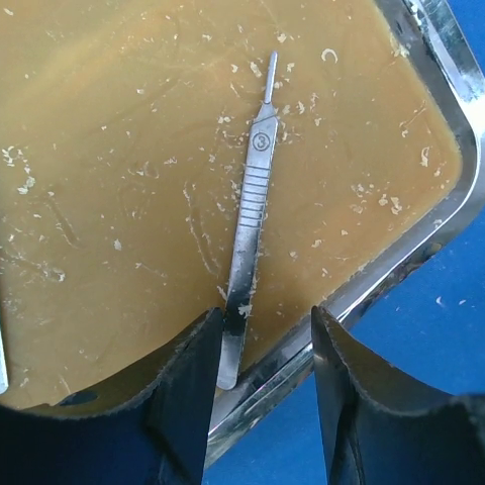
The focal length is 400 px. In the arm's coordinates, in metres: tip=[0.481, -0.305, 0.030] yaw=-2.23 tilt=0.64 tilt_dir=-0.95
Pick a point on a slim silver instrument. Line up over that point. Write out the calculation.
Slim silver instrument: pixel (265, 125)
Spot straight below the gripper: (263, 303)
Gap right in the image ≈ 0.001 m
Gap up in the image ≈ 0.068 m
Image right, in the arm's axes = (cos(yaw), sin(yaw)) = (cos(-2.23), sin(-2.23)) = (-0.612, -0.790)
Image up, in the arm's axes = (-sin(yaw), cos(yaw)) = (0.790, -0.612)
Move = gap right * image right + gap up * image up = 0.001 * (-0.612, -0.790) + 0.068 * (0.790, -0.612) = (0.053, -0.042) m
Goal = tip + move = (0.481, -0.305) + (0.053, -0.042) = (0.534, -0.347) m
Distance to move = sqrt(0.053^2 + (-0.042)^2) = 0.068 m
Lined up before moving (within 0.02 m)? 0.068 >= 0.02, so no
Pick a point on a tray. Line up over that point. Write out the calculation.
Tray: pixel (424, 25)
Spot straight below the gripper: (263, 303)
Gap right in the image ≈ 0.057 m
Gap up in the image ≈ 0.103 m
Image right, in the arm's axes = (cos(yaw), sin(yaw)) = (cos(-2.23), sin(-2.23)) = (-0.612, -0.790)
Image up, in the arm's axes = (-sin(yaw), cos(yaw)) = (0.790, -0.612)
Move = gap right * image right + gap up * image up = 0.057 * (-0.612, -0.790) + 0.103 * (0.790, -0.612) = (0.046, -0.108) m
Goal = tip + move = (0.481, -0.305) + (0.046, -0.108) = (0.527, -0.413) m
Distance to move = sqrt(0.046^2 + (-0.108)^2) = 0.117 m
Lined up before moving (within 0.02 m)? 0.117 >= 0.02, so no
